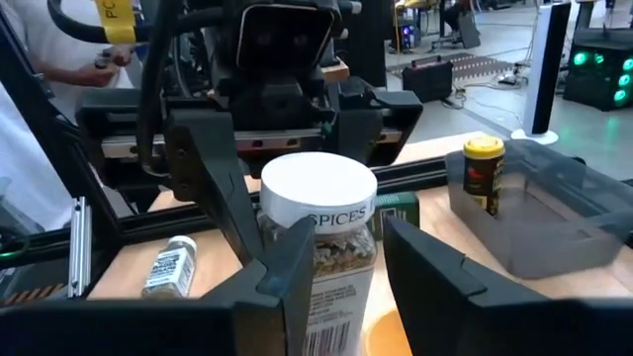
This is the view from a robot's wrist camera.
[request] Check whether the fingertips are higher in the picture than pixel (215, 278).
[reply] yes
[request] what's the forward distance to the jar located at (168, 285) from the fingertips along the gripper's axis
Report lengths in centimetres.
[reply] 23.1
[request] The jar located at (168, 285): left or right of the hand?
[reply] left
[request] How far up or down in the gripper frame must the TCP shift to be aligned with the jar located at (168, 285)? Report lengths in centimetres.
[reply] 21.1 down
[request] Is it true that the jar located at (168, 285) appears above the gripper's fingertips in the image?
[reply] no
